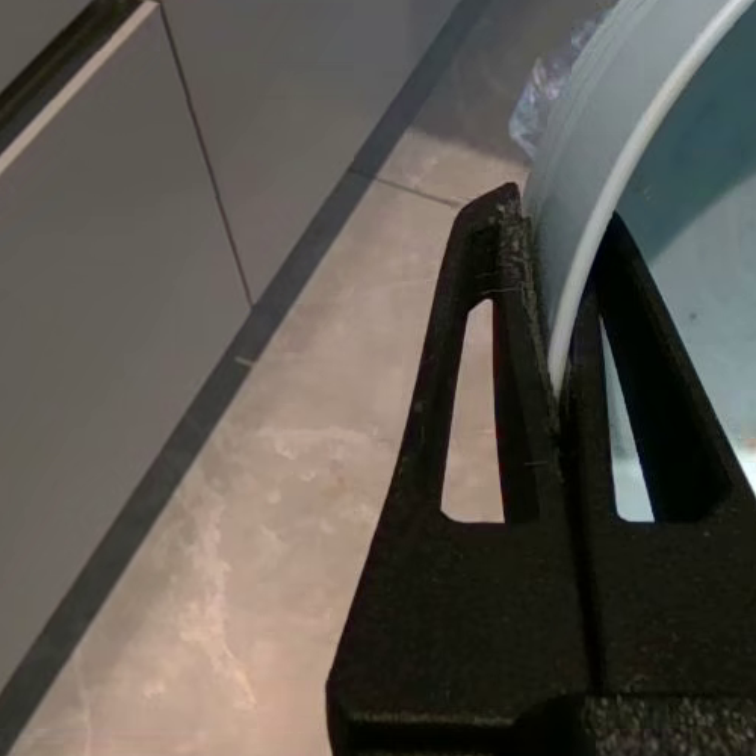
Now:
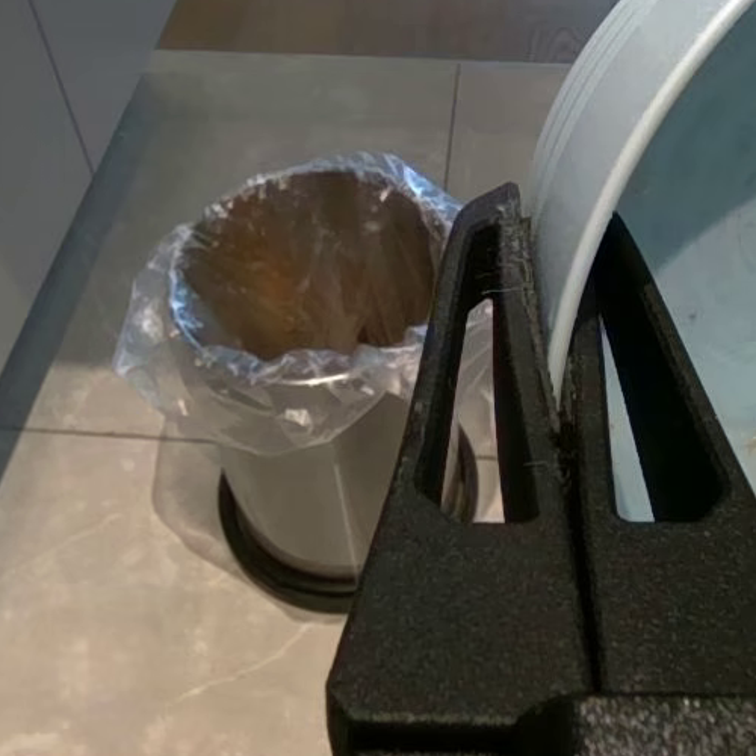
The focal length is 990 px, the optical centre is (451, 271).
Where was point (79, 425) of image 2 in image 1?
[423, 188]
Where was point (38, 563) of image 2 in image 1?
[371, 293]
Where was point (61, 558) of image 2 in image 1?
[391, 295]
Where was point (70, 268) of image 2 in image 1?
[436, 49]
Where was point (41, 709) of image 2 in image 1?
[356, 412]
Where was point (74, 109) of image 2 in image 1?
out of view
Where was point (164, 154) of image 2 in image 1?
out of view
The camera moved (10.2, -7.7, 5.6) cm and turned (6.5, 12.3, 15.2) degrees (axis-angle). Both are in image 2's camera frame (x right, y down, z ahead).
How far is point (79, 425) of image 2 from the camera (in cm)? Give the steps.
Match in image 1: (423, 188)
Lens distortion: small
Without the rotation = (423, 188) rotated by (-6.5, -12.3, -15.2) degrees = (202, 338)
Shift in x = 202 - 79 = 123 px
Pixels from centre = 202 - 451 = -249 px
Depth = (focal length * move right - pixels from centre * move ahead) / shift = (990 * 10.2 - (-249) * 5.6) / 123 = (10098 - (-1394.4)) / 123 = 11492.4 / 123 = 93.4 cm
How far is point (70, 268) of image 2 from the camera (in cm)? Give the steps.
Match in image 1: (436, 49)
Lens distortion: small
Without the rotation = (436, 49) rotated by (-6.5, -12.3, -15.2) degrees = (180, 199)
Shift in x = 180 - 70 = 110 px
Pixels from centre = 180 - 451 = -271 px
Depth = (focal length * move right - pixels from centre * move ahead) / shift = (990 * 10.2 - (-271) * 5.6) / 110 = (10098 - (-1517.6)) / 110 = 11615.6 / 110 = 105.6 cm
